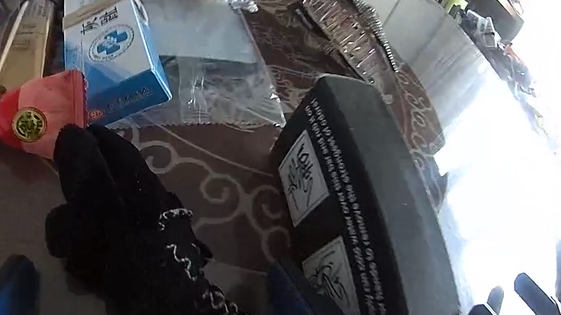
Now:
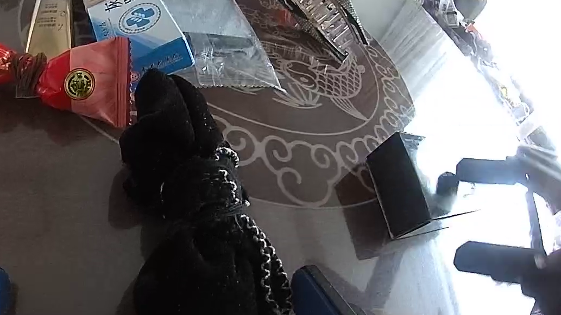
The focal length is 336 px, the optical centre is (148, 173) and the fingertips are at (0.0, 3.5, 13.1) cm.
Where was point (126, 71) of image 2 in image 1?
[82, 110]
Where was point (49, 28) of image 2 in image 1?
[21, 52]
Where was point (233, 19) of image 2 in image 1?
[237, 40]
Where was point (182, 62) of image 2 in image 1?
[154, 97]
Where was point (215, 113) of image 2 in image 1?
[200, 156]
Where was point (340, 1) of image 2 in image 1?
[366, 19]
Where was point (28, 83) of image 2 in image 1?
out of view
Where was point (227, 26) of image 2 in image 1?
[228, 48]
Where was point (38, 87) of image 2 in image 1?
out of view
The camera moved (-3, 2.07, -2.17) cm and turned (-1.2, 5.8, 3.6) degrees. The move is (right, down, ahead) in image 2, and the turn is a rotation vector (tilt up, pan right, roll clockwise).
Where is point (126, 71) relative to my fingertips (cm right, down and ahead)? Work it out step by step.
Same point in image 1: (82, 110)
Lens distortion: small
Corrected for the turn = (82, 110) rotated by (1.2, -5.8, -3.6) degrees = (41, 106)
Disparity in x = 41 - 126 = -85 px
Pixels from centre = 41 - 148 = -107 px
Depth = (focal length × move right - pixels from centre × move ahead) / disparity = (336 × (-3) - (-107) × (-2.17)) / (-85) = (-1008 - 232.19) / (-85) = -1240.19 / (-85) = 14.6 cm
Right of the camera ≈ -1.0 cm
Down from the camera ≈ -4.6 cm
From the fingertips = (right, down, depth) - fingertips = (-1.0, -4.6, 14.6) - (0.0, 3.5, 13.1) = (-1.0, -8.1, 1.5) cm
Would the fingertips close on that exact spot? no
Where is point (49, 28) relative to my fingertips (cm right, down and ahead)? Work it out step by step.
Same point in image 1: (21, 52)
Lens distortion: large, but it mostly cancels out here
Corrected for the turn = (21, 52) rotated by (1.2, -5.8, -3.6) degrees = (-29, 48)
Disparity in x = -29 - 49 = -78 px
Pixels from centre = -29 - 148 = -177 px
Depth = (focal length × move right - pixels from centre × move ahead) / disparity = (336 × (-3) - (-177) × (-2.17)) / (-78) = (-1008 - 384.09) / (-78) = -1392.09 / (-78) = 17.8 cm
Right of the camera ≈ -5.8 cm
Down from the camera ≈ -8.5 cm
From the fingertips = (right, down, depth) - fingertips = (-5.8, -8.5, 17.8) - (0.0, 3.5, 13.1) = (-5.8, -12.0, 4.7) cm
Would the fingertips close on that exact spot? no
